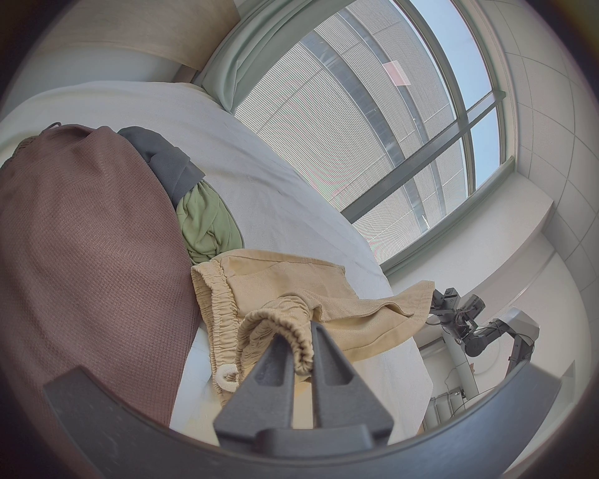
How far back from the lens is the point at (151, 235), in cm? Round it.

12

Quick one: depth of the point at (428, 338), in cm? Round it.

166

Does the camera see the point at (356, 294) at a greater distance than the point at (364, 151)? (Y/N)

N

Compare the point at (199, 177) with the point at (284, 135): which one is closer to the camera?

point at (199, 177)

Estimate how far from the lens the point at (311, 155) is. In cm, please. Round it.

115

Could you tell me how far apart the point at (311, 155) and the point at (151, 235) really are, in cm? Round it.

124

